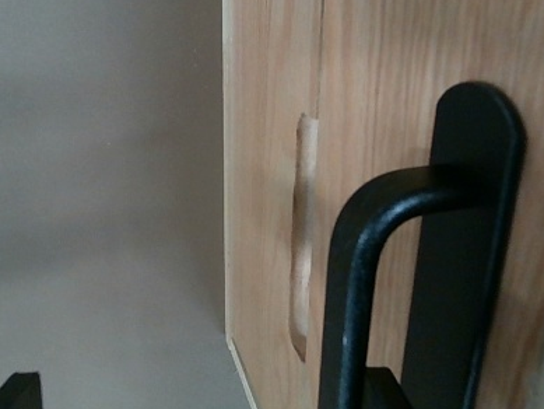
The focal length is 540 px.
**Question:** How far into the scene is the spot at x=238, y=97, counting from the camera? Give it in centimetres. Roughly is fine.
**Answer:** Approximately 34 centimetres.

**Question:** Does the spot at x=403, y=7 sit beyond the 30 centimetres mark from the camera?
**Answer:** Nope.

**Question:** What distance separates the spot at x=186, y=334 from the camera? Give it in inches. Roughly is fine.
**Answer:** The camera is 17 inches from the spot at x=186, y=334.

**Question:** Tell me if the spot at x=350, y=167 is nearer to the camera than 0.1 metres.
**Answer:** Nope.

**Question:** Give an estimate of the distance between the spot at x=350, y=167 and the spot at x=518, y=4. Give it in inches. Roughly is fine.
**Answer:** Roughly 4 inches in a straight line.

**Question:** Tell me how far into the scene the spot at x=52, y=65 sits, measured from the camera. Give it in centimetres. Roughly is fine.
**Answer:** I'd estimate 33 centimetres.

